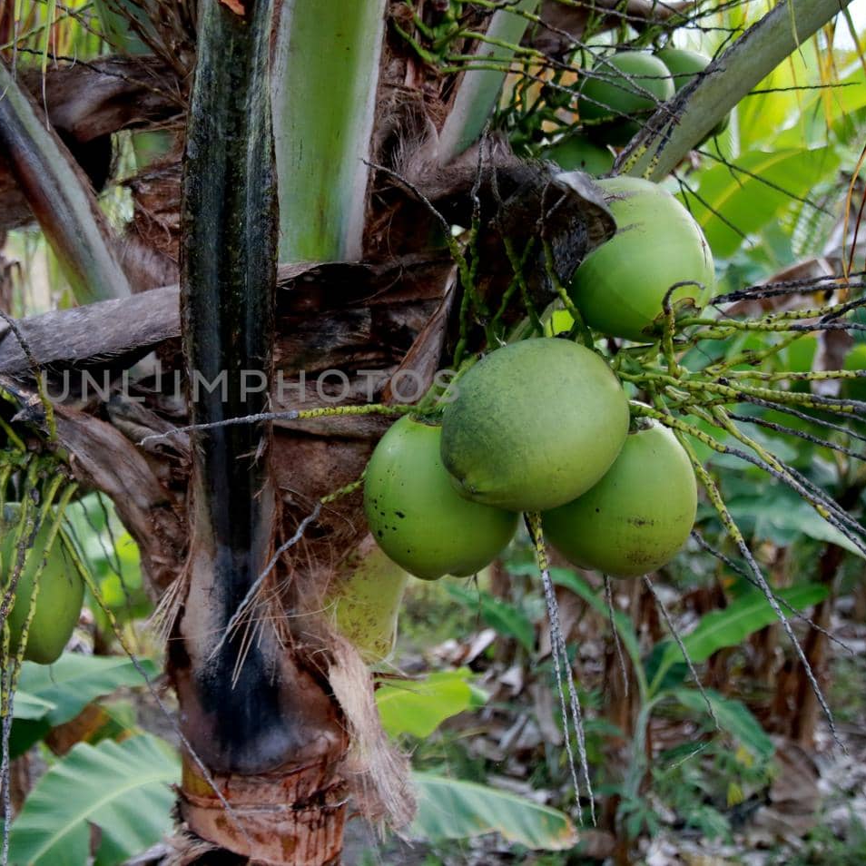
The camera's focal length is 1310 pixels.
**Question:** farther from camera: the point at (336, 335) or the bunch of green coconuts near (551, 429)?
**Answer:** the point at (336, 335)

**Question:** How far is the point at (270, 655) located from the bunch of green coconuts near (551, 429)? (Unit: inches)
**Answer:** 24.7 in

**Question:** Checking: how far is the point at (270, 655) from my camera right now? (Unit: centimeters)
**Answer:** 164.2 cm

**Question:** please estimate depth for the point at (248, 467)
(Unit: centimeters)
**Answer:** 147.4 cm

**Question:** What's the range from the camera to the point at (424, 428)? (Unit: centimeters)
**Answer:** 131.8 cm

